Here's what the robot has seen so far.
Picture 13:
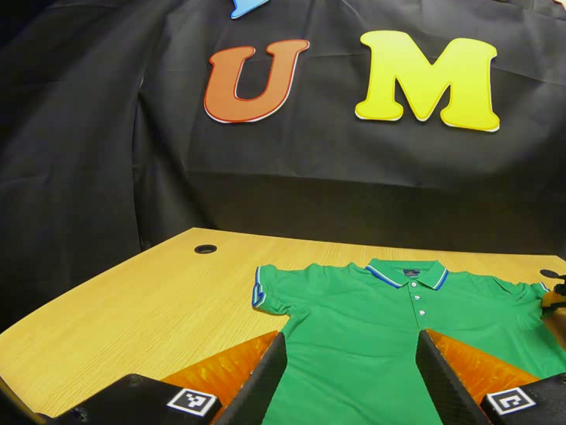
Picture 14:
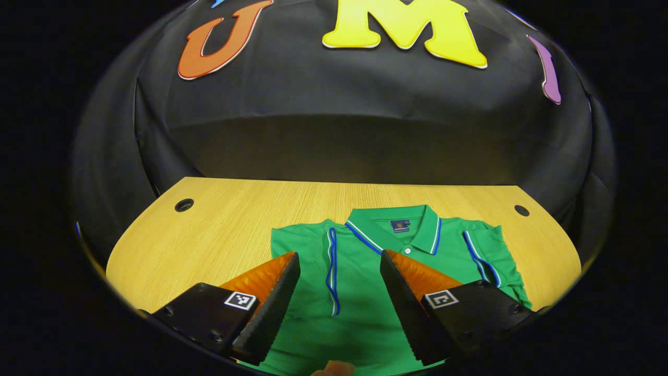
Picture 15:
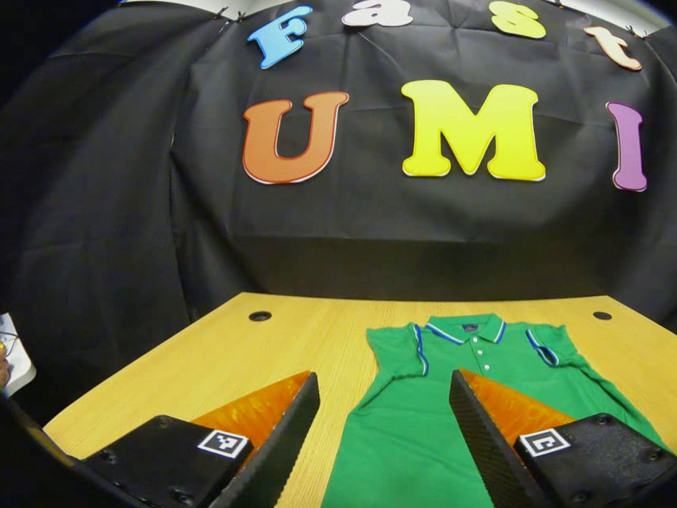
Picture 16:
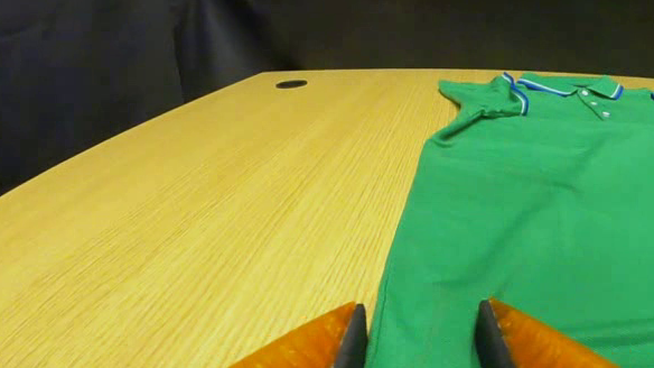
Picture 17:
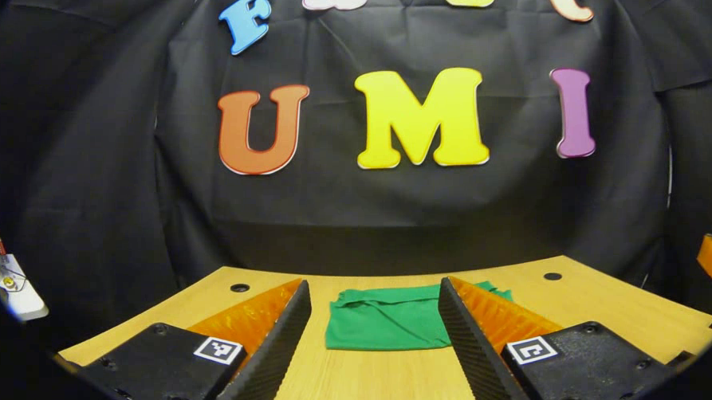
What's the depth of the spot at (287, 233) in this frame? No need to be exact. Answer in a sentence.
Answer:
The spot at (287, 233) has a depth from the camera of 68 cm.
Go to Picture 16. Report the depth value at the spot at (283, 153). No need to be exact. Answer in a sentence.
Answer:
The distance from the camera to the spot at (283, 153) is 33 cm.
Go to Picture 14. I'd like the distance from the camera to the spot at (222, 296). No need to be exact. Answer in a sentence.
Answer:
From where the picture was taken, the spot at (222, 296) is about 5 cm away.
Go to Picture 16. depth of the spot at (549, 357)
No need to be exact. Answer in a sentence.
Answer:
The camera's distance to the spot at (549, 357) comes out to 9 cm.
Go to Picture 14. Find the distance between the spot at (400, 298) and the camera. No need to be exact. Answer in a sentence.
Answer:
The distance from the camera to the spot at (400, 298) is 8 cm.
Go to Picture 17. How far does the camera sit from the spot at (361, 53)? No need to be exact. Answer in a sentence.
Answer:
The range from the camera to the spot at (361, 53) is 62 cm.
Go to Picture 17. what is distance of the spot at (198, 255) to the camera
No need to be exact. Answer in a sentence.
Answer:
The spot at (198, 255) has a depth from the camera of 71 cm.
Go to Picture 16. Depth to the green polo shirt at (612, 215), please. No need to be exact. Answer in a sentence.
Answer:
The distance between the lens and the green polo shirt at (612, 215) is 17 cm.
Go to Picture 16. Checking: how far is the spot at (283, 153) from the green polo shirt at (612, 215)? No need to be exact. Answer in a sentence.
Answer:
The distance separating the spot at (283, 153) and the green polo shirt at (612, 215) is roughly 27 cm.
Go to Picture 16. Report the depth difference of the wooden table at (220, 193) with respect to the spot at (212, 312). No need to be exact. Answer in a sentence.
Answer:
Relative to the camera, the wooden table at (220, 193) is deeper than the spot at (212, 312) by 11 cm.
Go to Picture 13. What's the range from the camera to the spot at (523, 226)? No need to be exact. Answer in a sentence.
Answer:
The spot at (523, 226) appears at a camera distance of 44 cm.
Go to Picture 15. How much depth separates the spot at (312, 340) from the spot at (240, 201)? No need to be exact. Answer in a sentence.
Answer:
With the spot at (312, 340) set to zero depth, the spot at (240, 201) sits at 22 cm.
